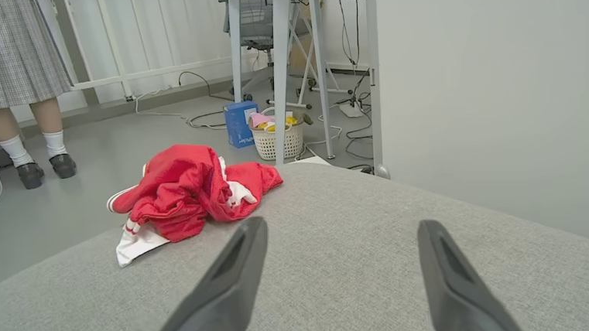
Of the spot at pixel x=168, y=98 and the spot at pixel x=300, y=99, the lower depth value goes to the spot at pixel x=300, y=99.
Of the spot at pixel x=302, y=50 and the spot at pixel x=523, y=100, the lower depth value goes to the spot at pixel x=523, y=100.
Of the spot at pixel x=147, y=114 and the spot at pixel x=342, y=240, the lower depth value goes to the spot at pixel x=342, y=240.
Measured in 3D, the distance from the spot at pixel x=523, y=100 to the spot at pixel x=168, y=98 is 2.78 m.
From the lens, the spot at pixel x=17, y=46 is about 1.50 m away.
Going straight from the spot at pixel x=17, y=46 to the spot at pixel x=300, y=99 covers 1.43 m.
